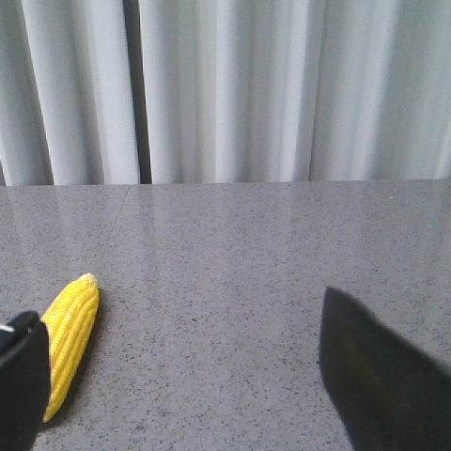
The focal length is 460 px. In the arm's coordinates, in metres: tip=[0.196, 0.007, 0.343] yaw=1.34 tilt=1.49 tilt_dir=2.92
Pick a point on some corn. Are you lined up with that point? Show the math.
Corn: at (69, 317)
Spot straight below the gripper: below the picture
Gap right in the picture ≈ -0.120 m
Gap up in the picture ≈ 0.252 m
Picture right, in the arm's axes = (cos(yaw), sin(yaw)) = (cos(1.34), sin(1.34)) = (0.229, 0.973)
Picture up, in the arm's axes = (-sin(yaw), cos(yaw)) = (-0.973, 0.229)
Move = gap right × picture right + gap up × picture up = -0.120 × (0.229, 0.973) + 0.252 × (-0.973, 0.229) = (-0.273, -0.059) m
Goal = tip + move = (0.196, 0.007) + (-0.273, -0.059) = (-0.077, -0.052) m
Distance to move = √((-0.273)² + (-0.059)²) = 0.279 m
Lined up (within 0.02 m)? 0.279 ≥ 0.02, so no
